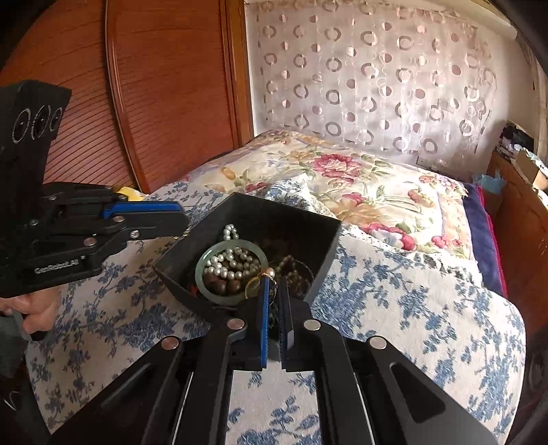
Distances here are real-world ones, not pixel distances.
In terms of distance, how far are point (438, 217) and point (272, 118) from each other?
74.27 inches

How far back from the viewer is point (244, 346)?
7.1 centimetres

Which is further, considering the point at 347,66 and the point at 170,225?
the point at 347,66

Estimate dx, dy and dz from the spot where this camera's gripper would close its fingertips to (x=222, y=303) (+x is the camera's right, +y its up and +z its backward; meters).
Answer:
(-0.044, -0.025, -0.040)

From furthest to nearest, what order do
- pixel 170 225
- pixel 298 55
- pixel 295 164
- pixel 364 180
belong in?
pixel 298 55, pixel 295 164, pixel 364 180, pixel 170 225

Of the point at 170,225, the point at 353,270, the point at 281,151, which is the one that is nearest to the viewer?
the point at 170,225

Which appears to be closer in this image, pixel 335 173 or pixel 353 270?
pixel 353 270

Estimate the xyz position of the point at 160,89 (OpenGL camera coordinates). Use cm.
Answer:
(-50.8, 63.7, -69.4)

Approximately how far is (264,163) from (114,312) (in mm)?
954

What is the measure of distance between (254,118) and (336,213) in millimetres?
1901

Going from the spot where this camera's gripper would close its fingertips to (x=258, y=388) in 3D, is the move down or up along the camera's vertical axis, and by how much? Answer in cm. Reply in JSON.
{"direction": "down", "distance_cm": 8.9}

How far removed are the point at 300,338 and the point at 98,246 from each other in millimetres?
102

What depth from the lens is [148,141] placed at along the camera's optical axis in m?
0.76

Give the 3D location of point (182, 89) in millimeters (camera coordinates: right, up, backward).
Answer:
(-443, 692, -792)

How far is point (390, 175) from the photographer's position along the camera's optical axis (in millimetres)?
942

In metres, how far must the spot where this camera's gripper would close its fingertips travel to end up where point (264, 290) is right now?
0.03

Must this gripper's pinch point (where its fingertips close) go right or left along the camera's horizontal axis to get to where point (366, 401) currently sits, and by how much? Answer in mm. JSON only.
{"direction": "right", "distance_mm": 32}

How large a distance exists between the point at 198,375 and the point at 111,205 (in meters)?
0.12

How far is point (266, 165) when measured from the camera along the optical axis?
39.94 inches

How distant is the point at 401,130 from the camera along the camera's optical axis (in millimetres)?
1447

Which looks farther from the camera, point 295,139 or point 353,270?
point 295,139

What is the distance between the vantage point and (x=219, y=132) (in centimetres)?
113.7

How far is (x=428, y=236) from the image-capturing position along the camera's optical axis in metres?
0.60

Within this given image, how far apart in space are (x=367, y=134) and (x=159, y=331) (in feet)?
6.64

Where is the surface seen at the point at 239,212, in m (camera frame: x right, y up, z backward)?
(-0.039, 0.022, -0.241)

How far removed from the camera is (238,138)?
51.19 inches

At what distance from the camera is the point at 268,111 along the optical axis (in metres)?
1.99
